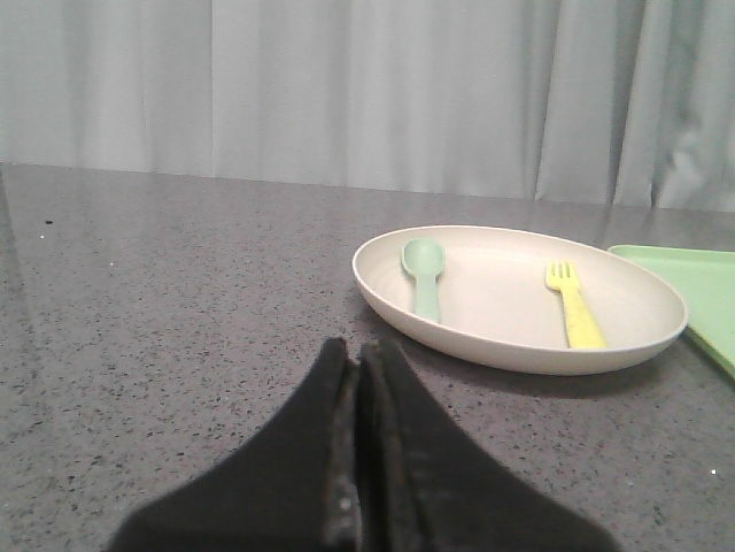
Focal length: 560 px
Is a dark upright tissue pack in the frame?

no

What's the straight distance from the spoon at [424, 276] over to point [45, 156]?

61.0 centimeters

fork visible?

yes

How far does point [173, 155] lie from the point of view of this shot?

76.7 centimeters

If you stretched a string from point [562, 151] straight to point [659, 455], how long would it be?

55.0 centimeters

